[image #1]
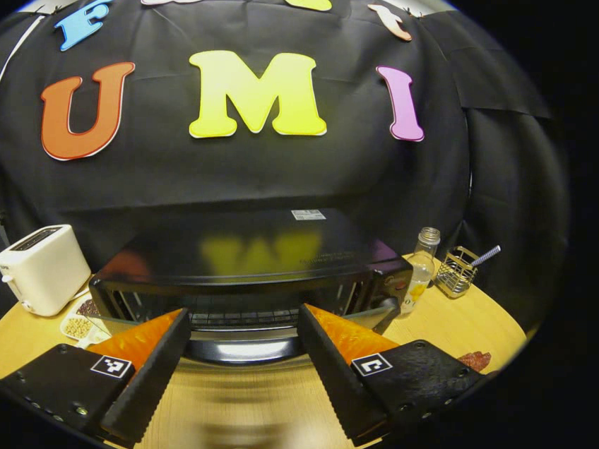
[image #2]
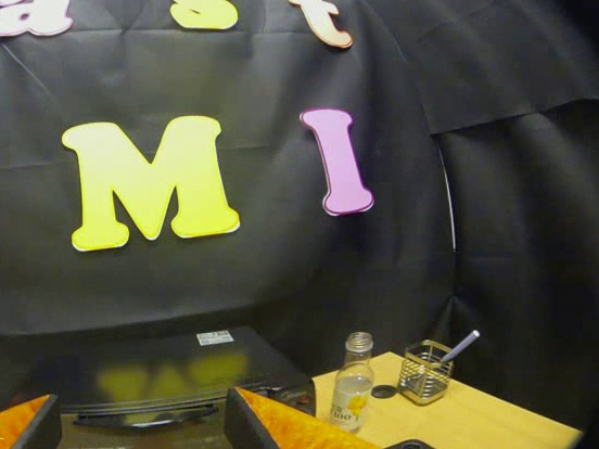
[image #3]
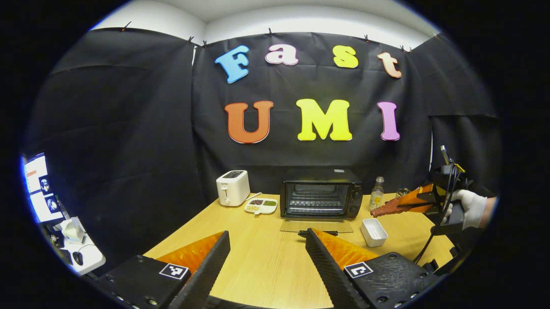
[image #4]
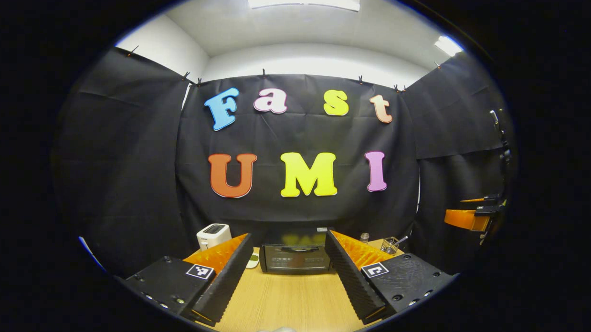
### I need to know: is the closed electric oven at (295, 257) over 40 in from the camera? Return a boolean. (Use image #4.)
False

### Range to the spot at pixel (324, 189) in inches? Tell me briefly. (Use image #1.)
Roughly 21.9 in from the viewpoint.

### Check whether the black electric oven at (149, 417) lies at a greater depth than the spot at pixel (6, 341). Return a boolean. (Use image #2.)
False

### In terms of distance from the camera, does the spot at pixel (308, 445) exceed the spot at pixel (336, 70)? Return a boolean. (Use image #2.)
False

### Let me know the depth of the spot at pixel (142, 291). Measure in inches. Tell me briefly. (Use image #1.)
That's 5.8 in.

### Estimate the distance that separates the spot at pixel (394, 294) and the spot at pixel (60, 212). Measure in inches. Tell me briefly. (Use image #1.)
It's about 28.2 in.

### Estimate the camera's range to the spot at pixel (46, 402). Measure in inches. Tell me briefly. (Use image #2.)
Approximately 3.8 in.

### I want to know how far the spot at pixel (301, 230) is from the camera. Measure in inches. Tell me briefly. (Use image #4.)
25.1 in.

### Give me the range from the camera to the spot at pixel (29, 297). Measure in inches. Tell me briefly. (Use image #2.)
Estimated at 18.1 in.

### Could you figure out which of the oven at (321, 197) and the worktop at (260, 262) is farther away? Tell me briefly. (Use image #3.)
It's the oven.

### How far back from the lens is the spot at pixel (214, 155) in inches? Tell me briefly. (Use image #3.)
The camera is 39.8 in from the spot at pixel (214, 155).

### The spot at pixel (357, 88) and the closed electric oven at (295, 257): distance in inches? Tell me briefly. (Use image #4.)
Estimated: 50.8 in.

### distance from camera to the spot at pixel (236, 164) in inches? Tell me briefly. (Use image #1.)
Approximately 18.5 in.

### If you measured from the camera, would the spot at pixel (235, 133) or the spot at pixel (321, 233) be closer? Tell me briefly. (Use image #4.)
The spot at pixel (321, 233), I think.

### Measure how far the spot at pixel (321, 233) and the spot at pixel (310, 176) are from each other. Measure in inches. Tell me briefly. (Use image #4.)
Estimated: 15.3 in.

